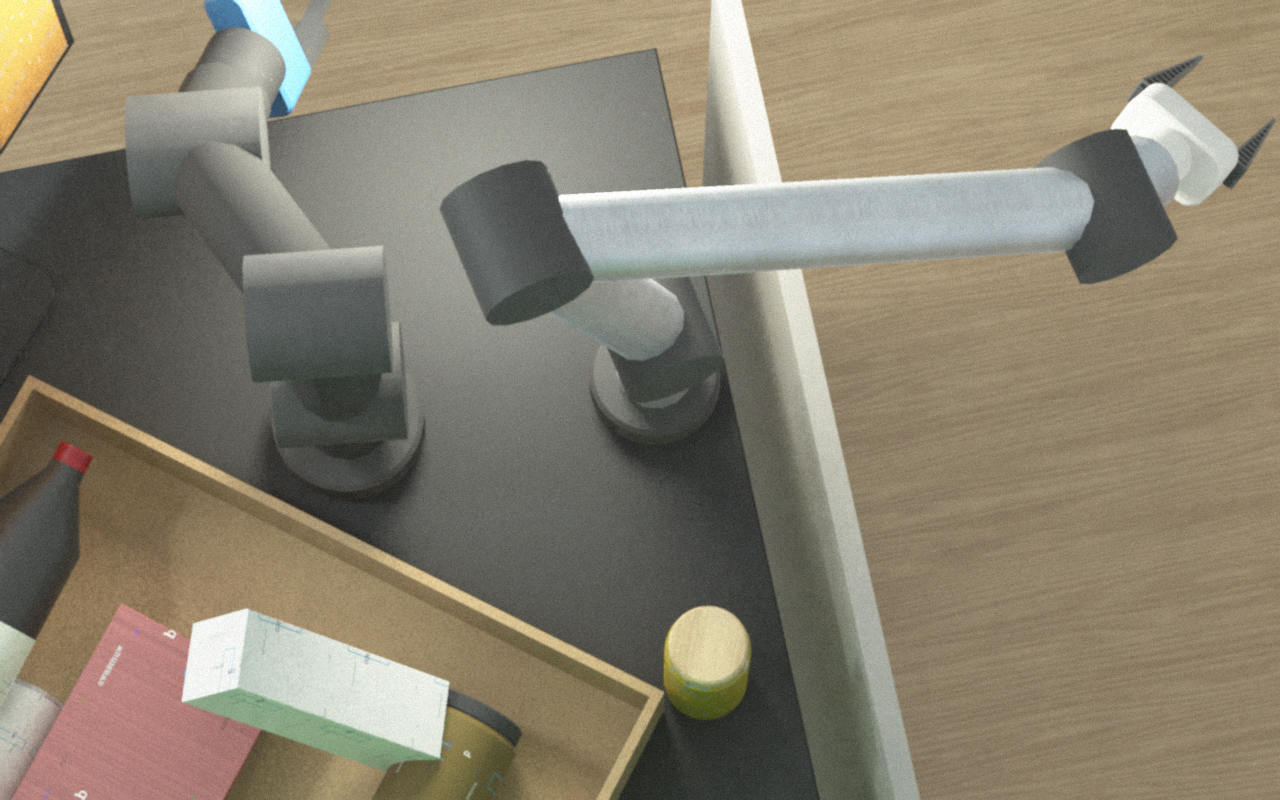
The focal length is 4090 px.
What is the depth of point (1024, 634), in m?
4.406
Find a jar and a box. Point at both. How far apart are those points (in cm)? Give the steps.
Jar: pixel (706, 662), depth ≈ 331.2 cm
Box: pixel (314, 690), depth ≈ 325.8 cm
Offset across the image ≈ 31.4 cm
Depth offset = 331.2 - 325.8 = 5.4 cm
Distance = sqrt(offset across the image^2 + depth offset^2) = sqrt(31.4^2 + 5.4^2) = 31.9 cm
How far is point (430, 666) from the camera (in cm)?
344.9
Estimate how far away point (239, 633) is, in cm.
322.7
